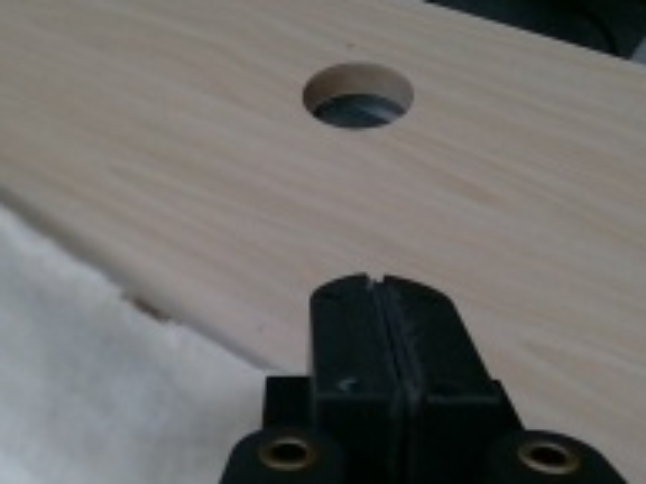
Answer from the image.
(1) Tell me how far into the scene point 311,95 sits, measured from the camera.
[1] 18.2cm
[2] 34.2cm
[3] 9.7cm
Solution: [2] 34.2cm
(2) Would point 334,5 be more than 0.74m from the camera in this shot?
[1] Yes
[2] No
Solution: [2] No
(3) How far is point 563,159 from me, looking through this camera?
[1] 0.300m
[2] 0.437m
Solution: [1] 0.300m
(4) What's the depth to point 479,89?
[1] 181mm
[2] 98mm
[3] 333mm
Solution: [3] 333mm
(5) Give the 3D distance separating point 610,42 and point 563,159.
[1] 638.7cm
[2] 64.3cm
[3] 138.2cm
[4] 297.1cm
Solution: [3] 138.2cm
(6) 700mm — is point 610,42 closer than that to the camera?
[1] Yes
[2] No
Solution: [2] No
